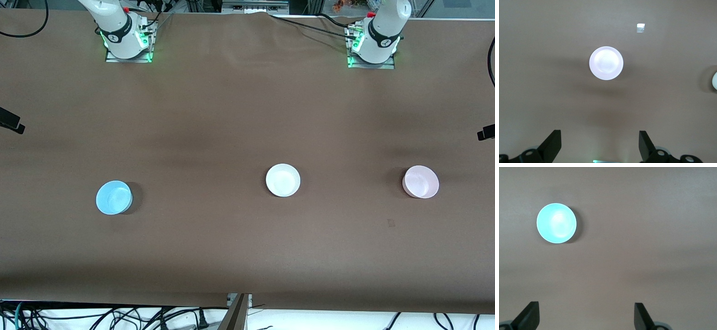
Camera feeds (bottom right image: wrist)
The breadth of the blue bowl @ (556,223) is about 12.2 centimetres.
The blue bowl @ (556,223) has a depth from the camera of 51.9 centimetres.
